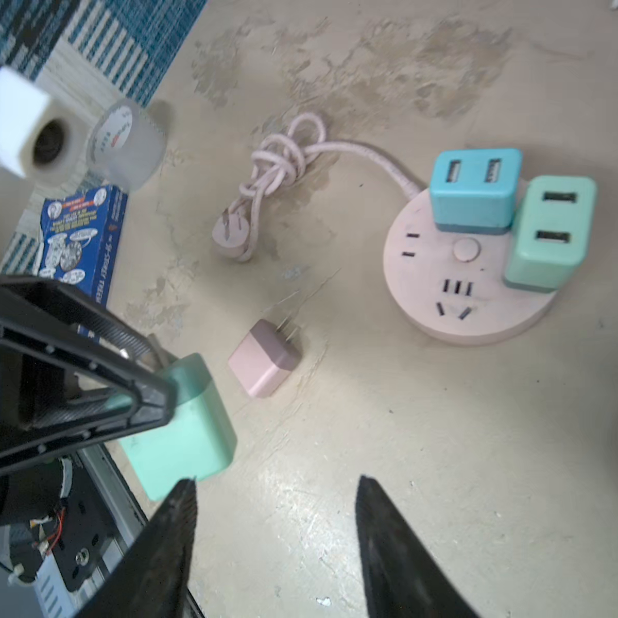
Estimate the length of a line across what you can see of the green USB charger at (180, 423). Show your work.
True span: about 4.4 cm
Edges: (124, 451), (223, 403)
Apparent span = sqrt((223 - 124)^2 + (451 - 403)^2) = 110 px
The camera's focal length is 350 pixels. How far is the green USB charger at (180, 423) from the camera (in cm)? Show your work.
Depth = focal length * true span / apparent span = 350 * 4.4 / 110 = 14.0 cm
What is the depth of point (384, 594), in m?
0.08
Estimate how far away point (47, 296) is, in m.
0.16
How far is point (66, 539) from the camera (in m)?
0.34
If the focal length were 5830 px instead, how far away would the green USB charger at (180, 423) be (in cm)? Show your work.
Depth = focal length * true span / apparent span = 5830 * 4.4 / 110 = 233.2 cm
